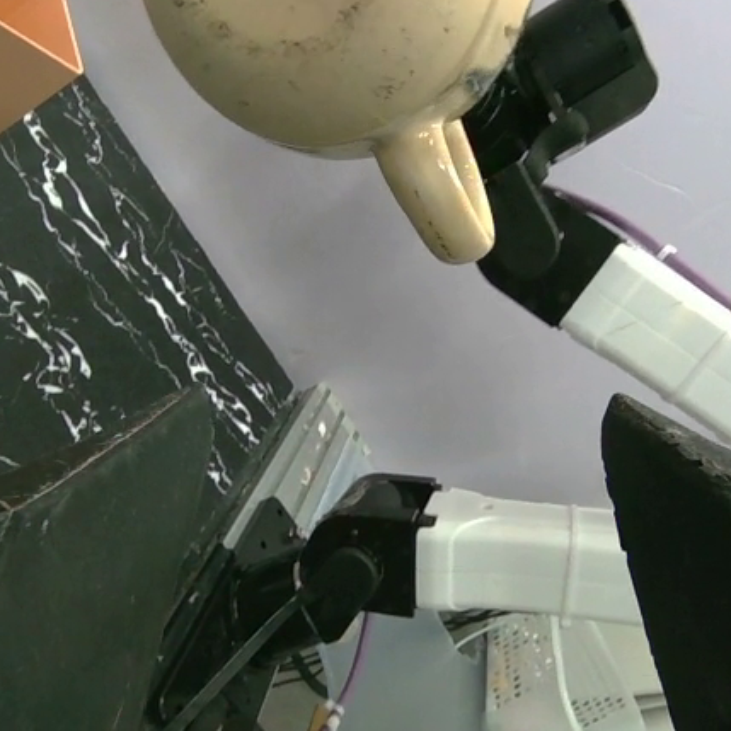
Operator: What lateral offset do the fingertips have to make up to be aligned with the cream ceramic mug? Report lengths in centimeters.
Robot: Approximately 1.3 cm to the left.
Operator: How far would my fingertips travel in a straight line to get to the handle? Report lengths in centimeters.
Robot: It measures 6.5 cm.
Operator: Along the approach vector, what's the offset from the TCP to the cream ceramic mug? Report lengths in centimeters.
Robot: The cream ceramic mug: 5.8 cm.
